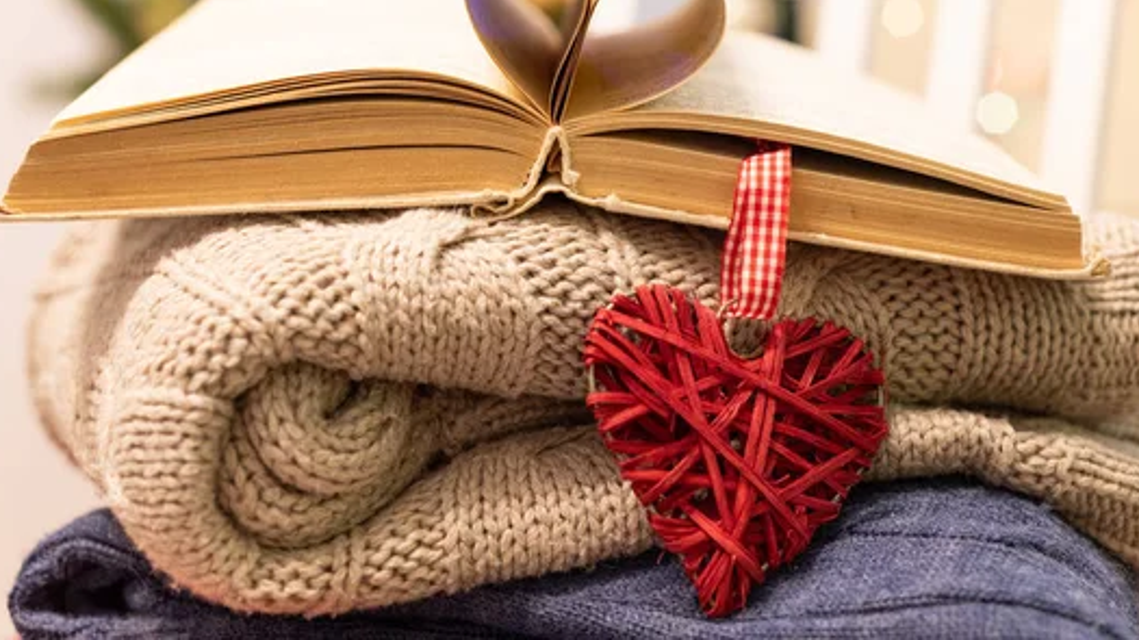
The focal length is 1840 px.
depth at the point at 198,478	38.2 cm.
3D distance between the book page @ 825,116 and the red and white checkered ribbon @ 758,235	4.7 cm.
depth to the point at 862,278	44.0 cm.
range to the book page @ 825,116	44.9 cm.
